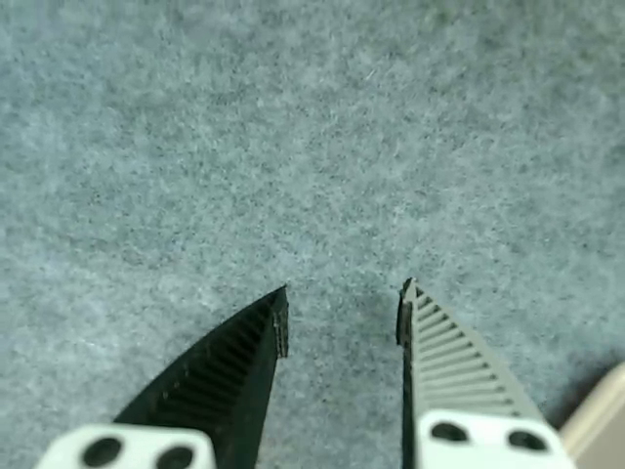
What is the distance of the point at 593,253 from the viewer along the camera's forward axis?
133 mm

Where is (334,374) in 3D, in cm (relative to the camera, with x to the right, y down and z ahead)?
(0.7, 4.4, 13.9)

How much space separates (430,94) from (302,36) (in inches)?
1.53

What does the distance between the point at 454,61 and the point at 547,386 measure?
0.104m

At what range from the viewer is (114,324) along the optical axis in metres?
0.134

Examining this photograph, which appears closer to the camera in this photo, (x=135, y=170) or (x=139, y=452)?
(x=139, y=452)

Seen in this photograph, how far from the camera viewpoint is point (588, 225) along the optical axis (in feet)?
0.432

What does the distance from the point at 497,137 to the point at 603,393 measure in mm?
86

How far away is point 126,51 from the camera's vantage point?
0.396 ft

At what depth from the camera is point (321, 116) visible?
12.5cm

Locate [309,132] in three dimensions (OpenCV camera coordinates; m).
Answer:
(0.000, -0.029, 0.125)

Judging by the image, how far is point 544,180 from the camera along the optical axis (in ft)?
0.424

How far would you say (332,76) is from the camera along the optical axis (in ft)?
0.404

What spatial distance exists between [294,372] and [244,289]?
3.1cm

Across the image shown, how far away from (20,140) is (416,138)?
0.112 metres

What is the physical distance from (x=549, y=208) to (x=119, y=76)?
0.128 metres

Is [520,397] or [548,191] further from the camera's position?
[548,191]

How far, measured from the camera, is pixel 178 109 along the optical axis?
0.124 meters

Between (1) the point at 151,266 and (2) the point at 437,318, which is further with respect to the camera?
(1) the point at 151,266

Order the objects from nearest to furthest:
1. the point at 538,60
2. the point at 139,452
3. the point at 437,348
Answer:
the point at 139,452, the point at 437,348, the point at 538,60

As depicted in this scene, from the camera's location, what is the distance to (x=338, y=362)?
0.138 meters

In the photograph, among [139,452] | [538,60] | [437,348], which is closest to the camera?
[139,452]

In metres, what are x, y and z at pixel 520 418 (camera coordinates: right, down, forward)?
(0.037, 0.032, 0.077)
